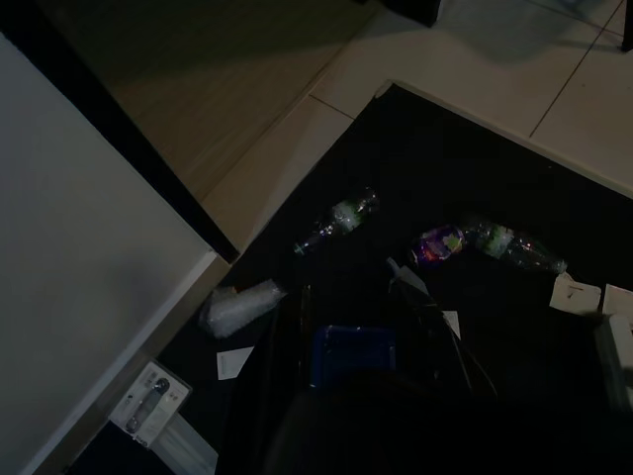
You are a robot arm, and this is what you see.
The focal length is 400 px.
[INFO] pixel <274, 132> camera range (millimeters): 888
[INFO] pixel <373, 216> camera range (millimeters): 773
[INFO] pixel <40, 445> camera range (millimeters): 603
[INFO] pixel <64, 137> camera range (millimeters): 361
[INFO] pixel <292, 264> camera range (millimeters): 754
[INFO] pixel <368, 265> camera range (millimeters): 736
